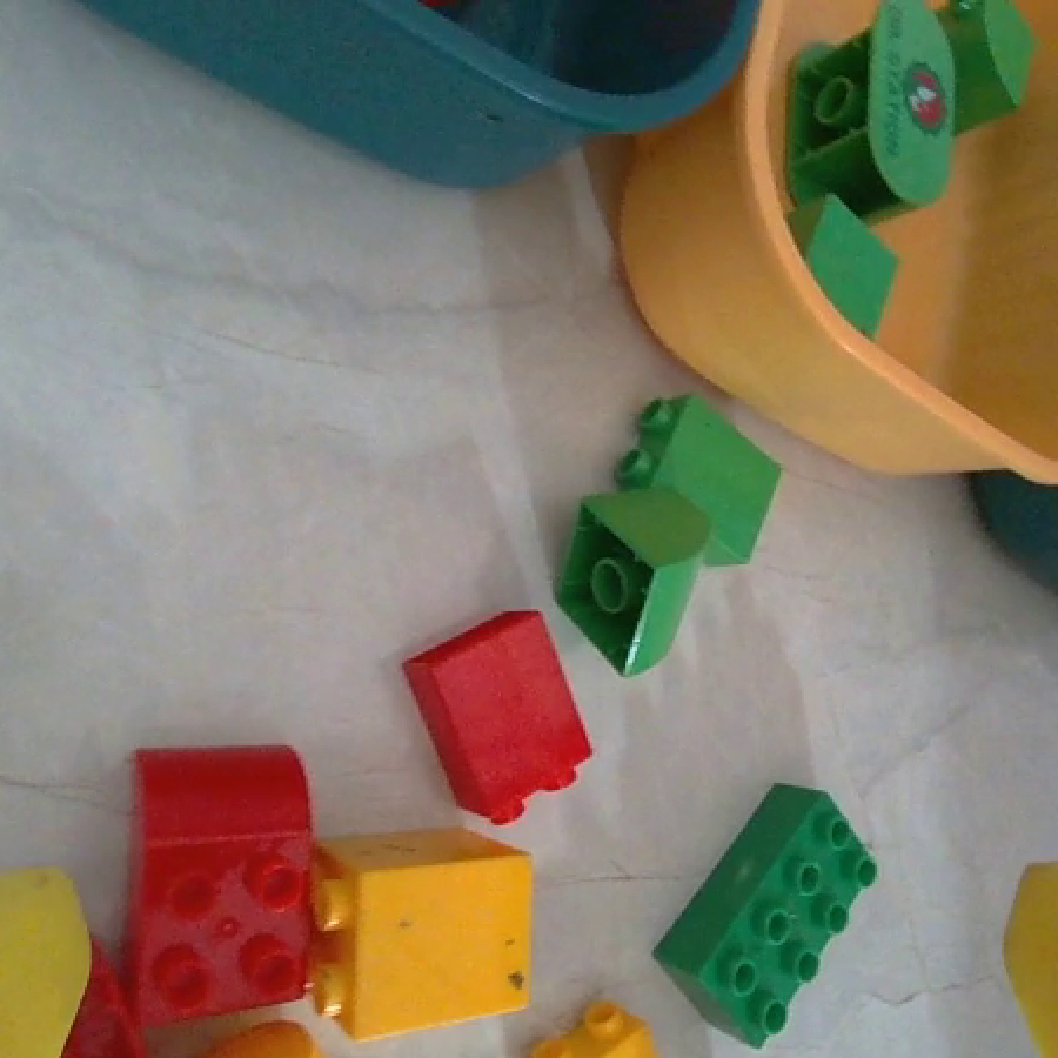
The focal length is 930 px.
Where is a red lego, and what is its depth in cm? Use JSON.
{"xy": [499, 713], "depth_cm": 20.9}
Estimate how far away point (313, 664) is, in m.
0.203
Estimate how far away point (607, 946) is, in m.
0.238
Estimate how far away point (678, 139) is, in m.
0.219
